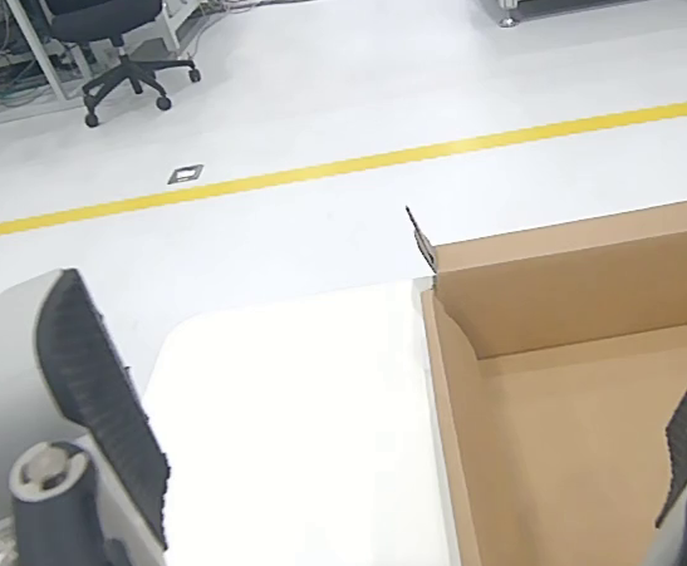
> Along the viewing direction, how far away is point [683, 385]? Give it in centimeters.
34.5 cm
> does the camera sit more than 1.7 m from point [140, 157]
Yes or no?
yes
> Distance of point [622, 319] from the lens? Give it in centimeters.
38.5 cm
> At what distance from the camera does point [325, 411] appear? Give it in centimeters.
41.3 cm
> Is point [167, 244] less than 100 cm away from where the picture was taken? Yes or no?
no
